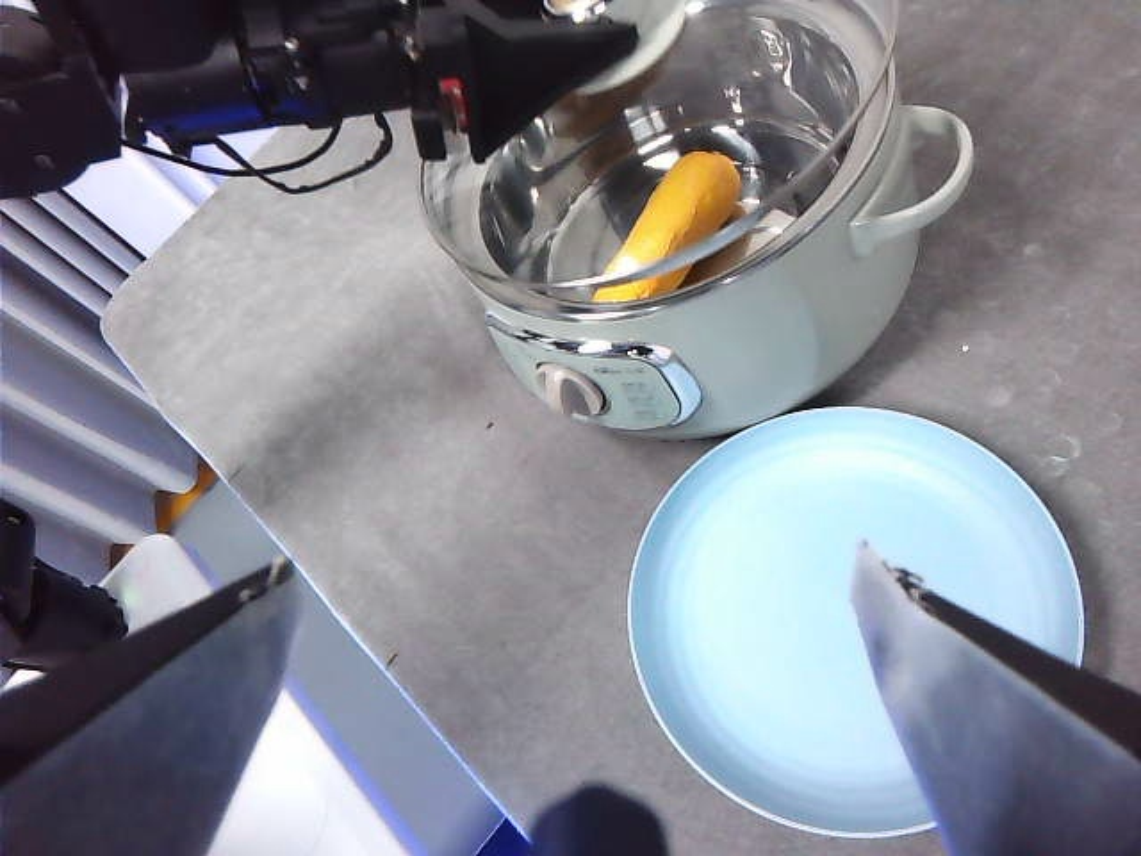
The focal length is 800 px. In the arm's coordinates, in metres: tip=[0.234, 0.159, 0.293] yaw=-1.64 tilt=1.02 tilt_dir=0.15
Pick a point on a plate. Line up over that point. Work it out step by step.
Plate: pixel (751, 626)
Where the gripper would land: (782, 826)
Gap right in the image ≈ -0.005 m
Gap up in the image ≈ 0.090 m
Image right, in the arm's axes = (cos(yaw), sin(yaw)) = (cos(-1.64), sin(-1.64)) = (-0.069, -0.998)
Image up, in the arm's axes = (-sin(yaw), cos(yaw)) = (0.998, -0.069)
Move = gap right × image right + gap up × image up = -0.005 × (-0.069, -0.998) + 0.090 × (0.998, -0.069) = (0.090, -0.001) m
Goal = tip + move = (0.234, 0.159) + (0.090, -0.001) = (0.324, 0.158) m
Length of the move = √(0.090² + (-0.001)²) = 0.090 m
Lined up before moving (within 0.02 m)? 0.090 ≥ 0.02, so no
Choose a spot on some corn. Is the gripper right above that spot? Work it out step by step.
Corn: pixel (669, 223)
Where the gripper would land: (782, 826)
Gap right in the image ≈ -0.014 m
Gap up in the image ≈ 0.286 m
Image right, in the arm's axes = (cos(yaw), sin(yaw)) = (cos(-1.64), sin(-1.64)) = (-0.069, -0.998)
Image up, in the arm's axes = (-sin(yaw), cos(yaw)) = (0.998, -0.069)
Move = gap right × image right + gap up × image up = -0.014 × (-0.069, -0.998) + 0.286 × (0.998, -0.069) = (0.286, -0.006) m
Goal = tip + move = (0.234, 0.159) + (0.286, -0.006) = (0.520, 0.153) m
Length of the move = √(0.286² + (-0.006)²) = 0.286 m
Lined up (within 0.02 m)? 0.286 ≥ 0.02, so no
